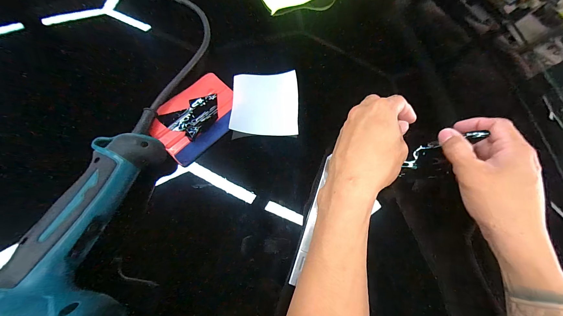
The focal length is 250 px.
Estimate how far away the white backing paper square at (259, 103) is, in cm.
28.6
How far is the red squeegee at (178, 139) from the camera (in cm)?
27.5
